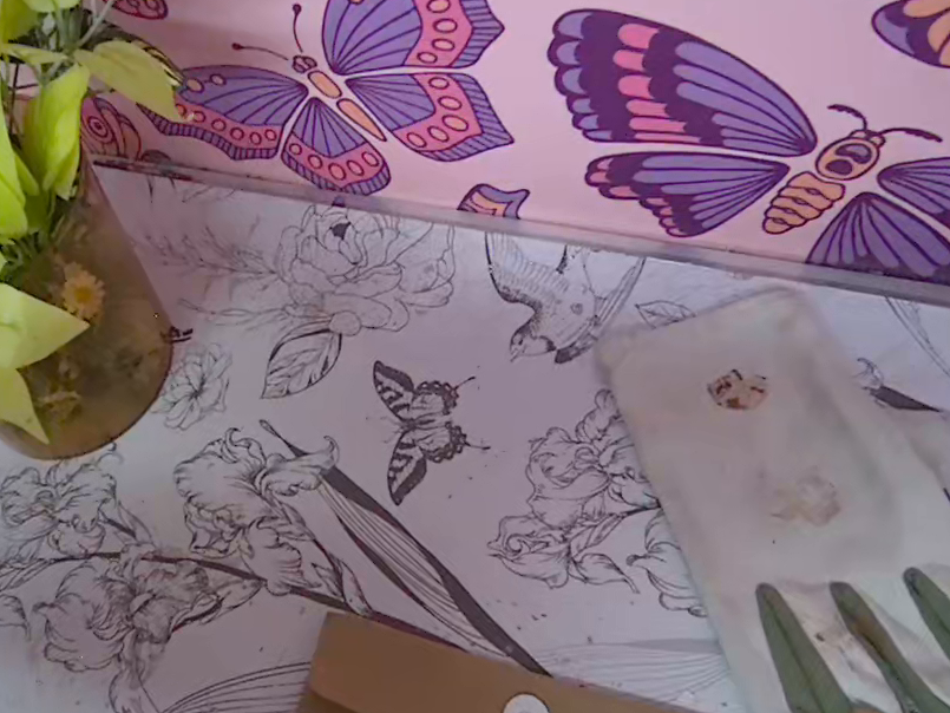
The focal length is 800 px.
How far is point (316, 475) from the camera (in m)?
0.51
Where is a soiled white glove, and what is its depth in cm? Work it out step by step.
Position in the image: (857, 602)
Endpoints: (713, 622), (927, 463)
Size in the image = √((927 − 713)² + (622 − 463)²) = 267 px
Real size ≈ 14.5 cm
Depth = focal length × real size / size in the image = 800 × 14.5 / 267 = 43.4 cm
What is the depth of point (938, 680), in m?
0.39
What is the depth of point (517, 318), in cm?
54.2
